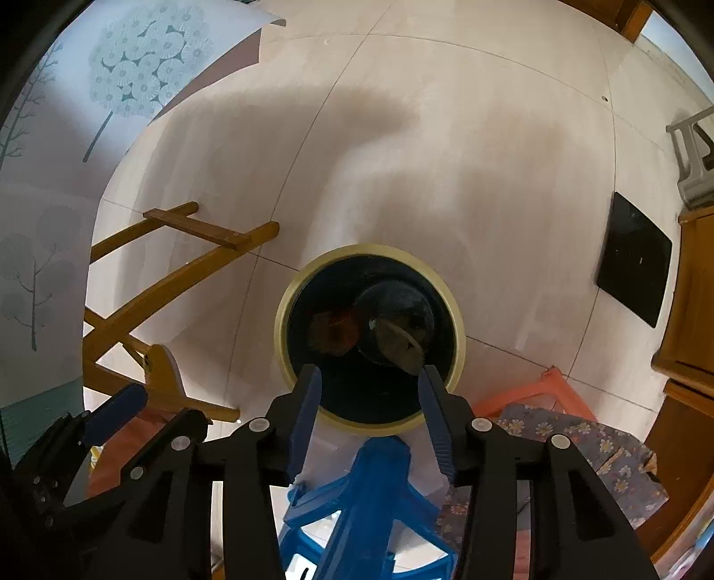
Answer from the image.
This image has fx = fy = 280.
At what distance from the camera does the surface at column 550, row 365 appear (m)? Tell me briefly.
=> 0.507 meters, roughly.
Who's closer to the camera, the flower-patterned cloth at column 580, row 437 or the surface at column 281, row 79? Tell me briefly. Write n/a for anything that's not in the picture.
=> Pretty sure it's the flower-patterned cloth at column 580, row 437.
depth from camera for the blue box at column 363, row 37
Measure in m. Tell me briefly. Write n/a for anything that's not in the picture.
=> n/a
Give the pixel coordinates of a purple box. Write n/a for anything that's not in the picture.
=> n/a
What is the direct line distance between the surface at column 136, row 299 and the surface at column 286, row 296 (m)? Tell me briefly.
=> Looks like 0.263 meters.
